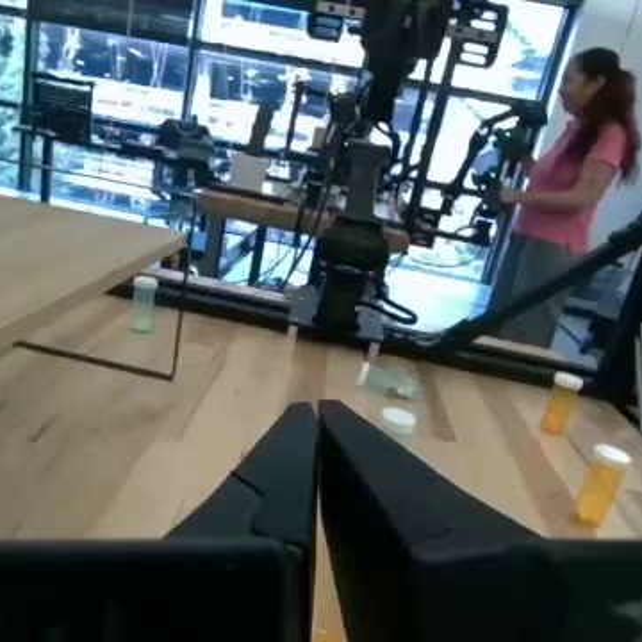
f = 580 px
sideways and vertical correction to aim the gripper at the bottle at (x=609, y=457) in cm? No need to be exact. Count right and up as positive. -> (26, -19)
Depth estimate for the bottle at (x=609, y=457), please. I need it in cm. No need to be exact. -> 44
